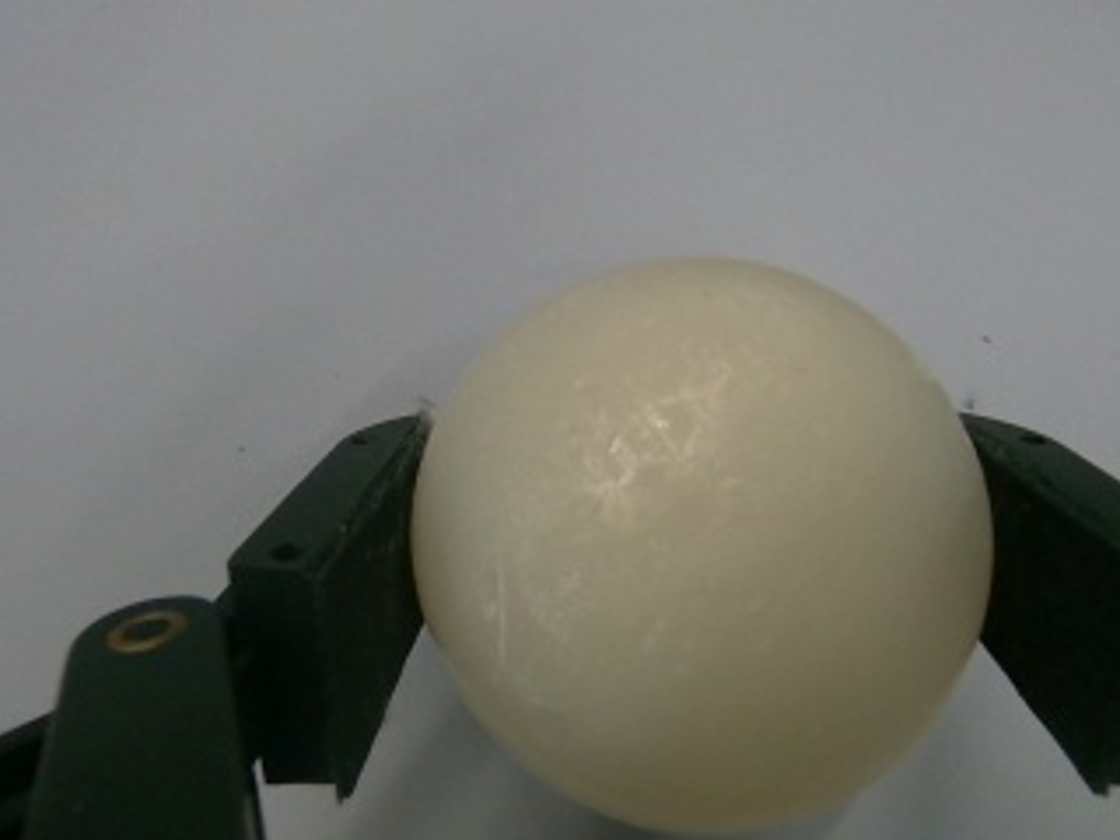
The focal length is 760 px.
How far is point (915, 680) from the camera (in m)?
0.075
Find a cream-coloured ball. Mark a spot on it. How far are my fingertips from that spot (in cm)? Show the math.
Where the fingertips would meet: at (670, 470), depth: about 11.4 cm
Cream-coloured ball: at (705, 526), depth: about 7.2 cm
Ahead = object depth - fingertip depth = 7.2 - 11.4 = -4.2 cm
Right of the fingertips: about 0.0 cm
Down from the fingertips: about 0.3 cm
Total distance = sqrt(ahead^2 + right^2 + down^2) = sqrt((-4.2)^2 + 0.0^2 + 0.3^2) = 4.2 cm
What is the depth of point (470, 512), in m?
0.078
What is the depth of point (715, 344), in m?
0.078
